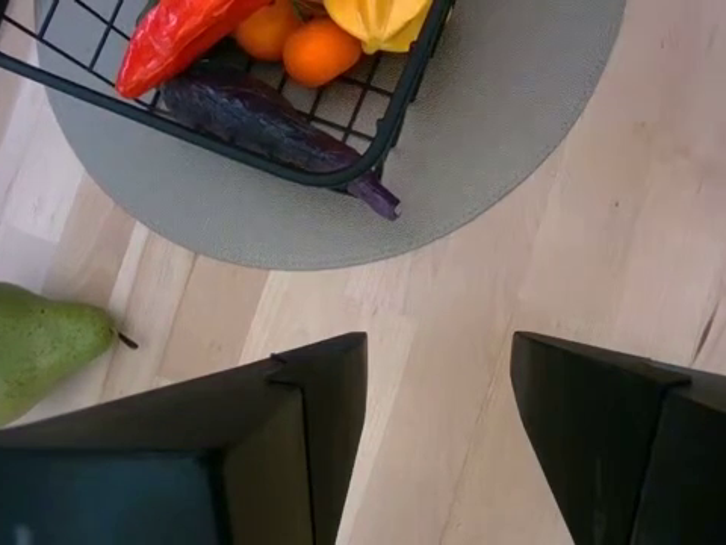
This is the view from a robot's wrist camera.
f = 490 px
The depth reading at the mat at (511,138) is 29.6cm.
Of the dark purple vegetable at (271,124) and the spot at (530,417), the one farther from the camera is the dark purple vegetable at (271,124).
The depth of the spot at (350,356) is 8.5cm.
